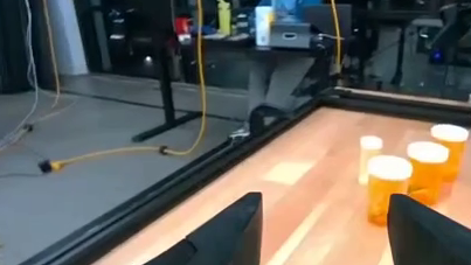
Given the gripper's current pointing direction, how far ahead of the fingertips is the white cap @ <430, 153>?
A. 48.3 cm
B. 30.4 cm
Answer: B
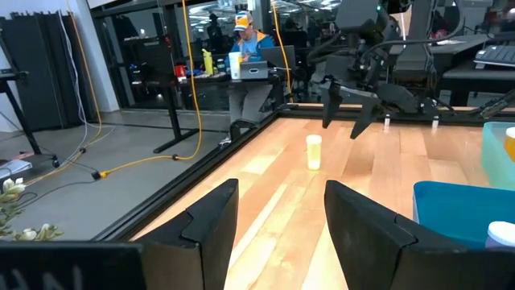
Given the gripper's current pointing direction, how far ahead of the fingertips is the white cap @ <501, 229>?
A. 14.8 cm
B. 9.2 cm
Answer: B
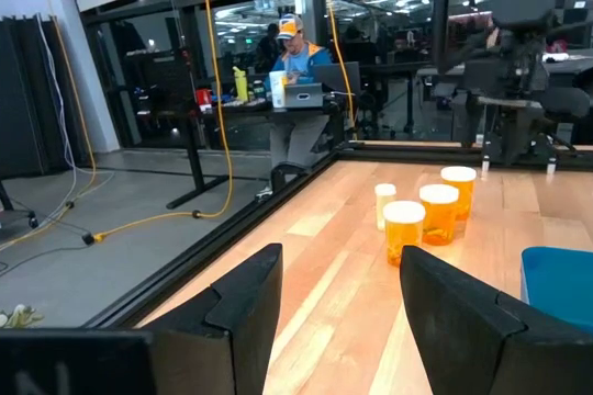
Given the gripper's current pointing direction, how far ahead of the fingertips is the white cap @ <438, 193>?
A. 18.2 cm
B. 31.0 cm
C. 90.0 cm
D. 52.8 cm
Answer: B
